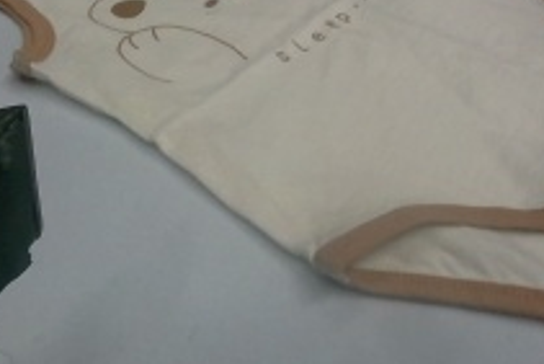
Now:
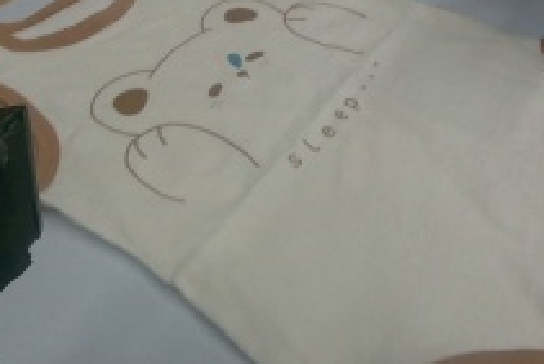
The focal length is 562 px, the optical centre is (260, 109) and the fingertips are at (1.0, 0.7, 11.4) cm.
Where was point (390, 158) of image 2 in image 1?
[377, 59]
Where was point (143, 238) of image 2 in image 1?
[127, 105]
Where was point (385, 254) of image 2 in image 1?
[365, 128]
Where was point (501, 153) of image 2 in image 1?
[488, 59]
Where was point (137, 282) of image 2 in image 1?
[118, 139]
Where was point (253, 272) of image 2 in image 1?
[233, 135]
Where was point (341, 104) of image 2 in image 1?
[333, 17]
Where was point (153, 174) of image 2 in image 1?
[143, 60]
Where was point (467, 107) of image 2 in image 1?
[457, 24]
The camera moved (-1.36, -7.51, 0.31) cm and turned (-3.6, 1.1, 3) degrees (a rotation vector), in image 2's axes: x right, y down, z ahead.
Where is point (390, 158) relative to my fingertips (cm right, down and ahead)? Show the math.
In image 1: (377, 59)
Lens distortion: small
With the camera's turn undone = (377, 59) rotated by (3.6, -1.1, -3) degrees = (363, 18)
Shift in y = 18 − 158 = -140 px
Pixels from centre = 18 − 109 = -91 px
Depth = (focal length × move down − pixels from centre × move ahead) / shift = (562 × (-7.51) − (-91) × 0.31) / (-140) = (-4220.62 − (-28.21)) / (-140) = -4192.41 / (-140) = 29.9 cm
Right of the camera = (x − centre x) × depth / focal length = (390 − 260) × 29.9 / 562 = 6.9 cm
Down from the camera = (y − centre y) × depth / focal length = (158 − 109) × 29.9 / 562 = 2.6 cm
From the fingertips = (right, down, depth) − fingertips = (6.9, 2.6, 29.9) − (1.0, 0.7, 11.4) = (5.9, 1.9, 18.5) cm
Between the fingers? no
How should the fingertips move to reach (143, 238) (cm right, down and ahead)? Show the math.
In image 1: (127, 105)
Lens distortion: small
With the camera's turn undone = (127, 105) rotated by (3.6, -1.1, -3) degrees = (114, 77)
Shift in y = 77 − 238 = -161 px
Pixels from centre = 77 − 109 = -32 px
Depth = (focal length × move down − pixels from centre × move ahead) / shift = (562 × (-7.51) − (-32) × 0.31) / (-161) = (-4220.62 − (-9.92)) / (-161) = -4210.7 / (-161) = 26.2 cm
Right of the camera = (x − centre x) × depth / focal length = (143 − 260) × 26.2 / 562 = -5.5 cm
Down from the camera = (y − centre y) × depth / focal length = (238 − 109) × 26.2 / 562 = 6.0 cm
From the fingertips = (right, down, depth) − fingertips = (-5.5, 6.0, 26.2) − (1.0, 0.7, 11.4) = (-6.5, 5.3, 14.8) cm
Between the fingers? no
